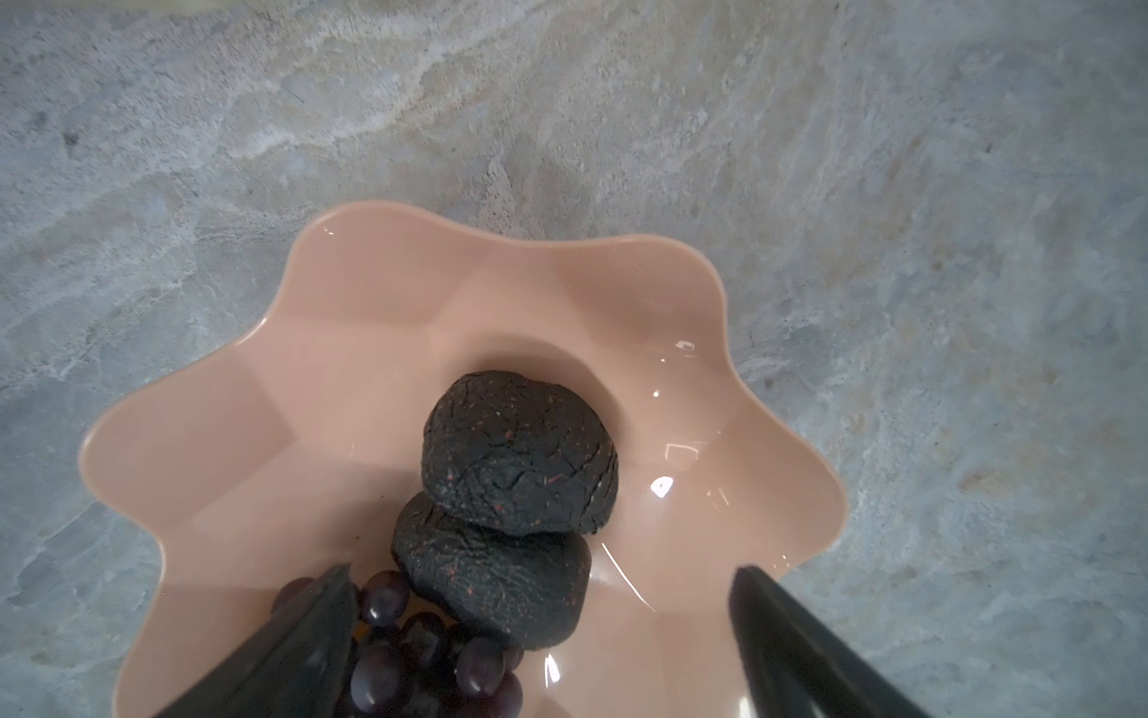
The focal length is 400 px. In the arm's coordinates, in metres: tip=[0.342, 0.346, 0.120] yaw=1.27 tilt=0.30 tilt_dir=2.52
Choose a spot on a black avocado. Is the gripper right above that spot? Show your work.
Black avocado: pixel (520, 457)
Where the gripper would land: (539, 490)
Gap right in the picture: about -0.006 m
Gap up in the picture: about 0.012 m
Picture right, in the arm's axes = (cos(yaw), sin(yaw)) = (cos(1.27), sin(1.27)) = (0.296, 0.955)
Picture up, in the arm's axes = (-sin(yaw), cos(yaw)) = (-0.955, 0.296)
Move = gap right * picture right + gap up * picture up = -0.006 * (0.296, 0.955) + 0.012 * (-0.955, 0.296) = (-0.013, -0.002) m
Target = tip + move = (0.342, 0.346) + (-0.013, -0.002) = (0.329, 0.344) m
Length of the move = sqrt((-0.013)^2 + (-0.002)^2) = 0.013 m
Lined up (within 0.02 m)? 0.013 < 0.02, so yes
